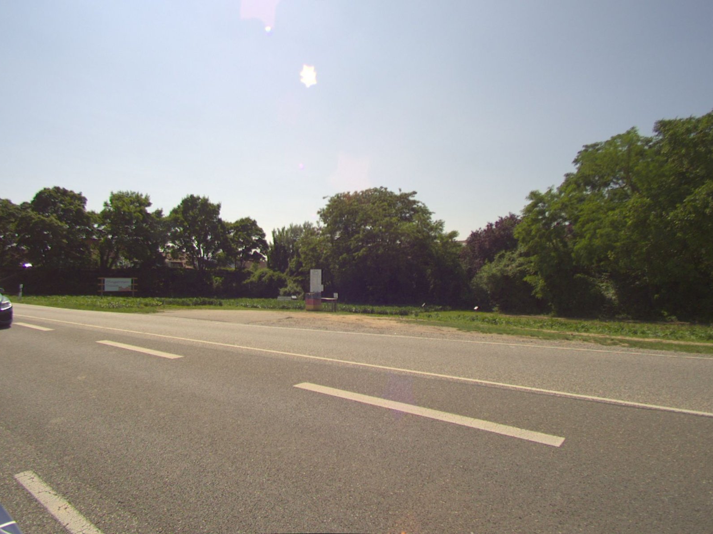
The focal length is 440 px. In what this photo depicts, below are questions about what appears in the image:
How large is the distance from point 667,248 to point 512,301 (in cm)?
1397

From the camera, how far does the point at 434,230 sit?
51.6 metres

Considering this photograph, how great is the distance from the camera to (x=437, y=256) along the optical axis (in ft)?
165

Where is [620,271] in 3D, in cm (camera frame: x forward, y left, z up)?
(3417, -1931, -31)

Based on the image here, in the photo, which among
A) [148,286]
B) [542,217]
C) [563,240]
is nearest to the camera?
[563,240]

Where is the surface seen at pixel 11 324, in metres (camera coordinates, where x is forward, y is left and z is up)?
(12.91, 10.58, -1.72)

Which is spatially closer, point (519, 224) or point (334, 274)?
point (519, 224)

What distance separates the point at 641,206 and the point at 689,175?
11.8ft

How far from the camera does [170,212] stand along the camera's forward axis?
65.7 metres

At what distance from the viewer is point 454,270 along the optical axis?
50699mm

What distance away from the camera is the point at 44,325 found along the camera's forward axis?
1286cm

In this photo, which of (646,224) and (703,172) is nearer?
(703,172)

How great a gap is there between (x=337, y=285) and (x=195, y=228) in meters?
21.7

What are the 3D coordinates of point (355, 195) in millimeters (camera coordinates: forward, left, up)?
(56944, 213, 8940)

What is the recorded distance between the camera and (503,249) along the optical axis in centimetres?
4896

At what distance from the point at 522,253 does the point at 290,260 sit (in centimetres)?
3639

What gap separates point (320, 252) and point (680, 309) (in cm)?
3471

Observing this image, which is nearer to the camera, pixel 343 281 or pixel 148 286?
pixel 343 281

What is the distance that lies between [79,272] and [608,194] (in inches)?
2362

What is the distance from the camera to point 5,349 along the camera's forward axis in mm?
8448

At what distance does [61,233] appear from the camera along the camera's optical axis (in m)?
46.0

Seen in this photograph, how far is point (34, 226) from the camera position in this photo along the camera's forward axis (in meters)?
44.0

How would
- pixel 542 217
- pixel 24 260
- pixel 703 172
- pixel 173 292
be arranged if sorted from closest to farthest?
pixel 703 172 < pixel 542 217 < pixel 24 260 < pixel 173 292
